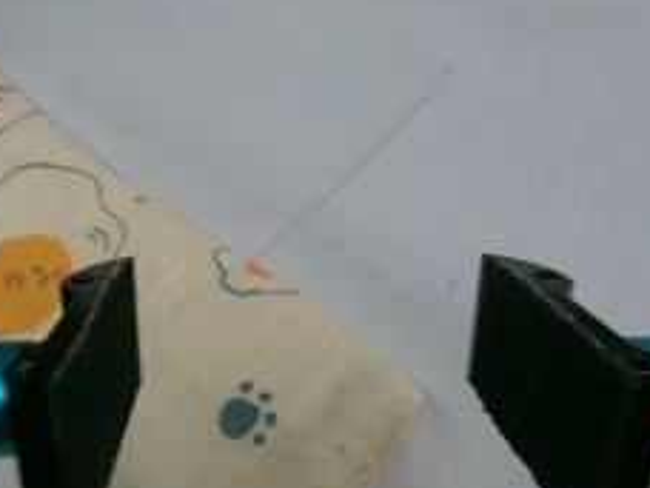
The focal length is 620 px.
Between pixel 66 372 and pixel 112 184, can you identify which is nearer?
pixel 66 372

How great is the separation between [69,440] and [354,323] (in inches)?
5.03

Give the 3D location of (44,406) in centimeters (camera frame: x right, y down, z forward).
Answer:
(-3.1, 1.8, 6.3)

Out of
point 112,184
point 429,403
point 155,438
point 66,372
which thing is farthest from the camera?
point 112,184

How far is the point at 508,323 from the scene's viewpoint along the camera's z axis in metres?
0.10

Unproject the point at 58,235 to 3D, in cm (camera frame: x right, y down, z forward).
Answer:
(-8.6, -0.3, 19.0)

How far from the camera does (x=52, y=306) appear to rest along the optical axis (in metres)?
0.17

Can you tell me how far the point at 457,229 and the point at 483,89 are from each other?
0.07m

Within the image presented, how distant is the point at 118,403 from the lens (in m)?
0.09

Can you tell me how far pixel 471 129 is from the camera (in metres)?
0.23

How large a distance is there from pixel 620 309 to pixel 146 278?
13.3 centimetres

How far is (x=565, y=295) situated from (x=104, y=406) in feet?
0.21

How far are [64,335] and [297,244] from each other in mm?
137

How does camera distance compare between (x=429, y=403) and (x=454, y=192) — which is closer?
(x=429, y=403)

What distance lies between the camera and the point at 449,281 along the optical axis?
0.19m

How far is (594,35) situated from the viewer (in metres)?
0.25

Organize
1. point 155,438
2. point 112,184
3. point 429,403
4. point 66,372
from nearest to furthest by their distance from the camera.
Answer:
point 66,372, point 155,438, point 429,403, point 112,184

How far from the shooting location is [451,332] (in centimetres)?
18.4

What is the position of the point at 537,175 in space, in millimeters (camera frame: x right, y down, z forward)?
(68, -22, 215)

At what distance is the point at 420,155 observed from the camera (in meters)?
0.23

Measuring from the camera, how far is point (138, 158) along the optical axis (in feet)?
0.81

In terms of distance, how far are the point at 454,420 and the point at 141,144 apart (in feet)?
0.54

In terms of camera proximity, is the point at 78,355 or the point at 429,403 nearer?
the point at 78,355
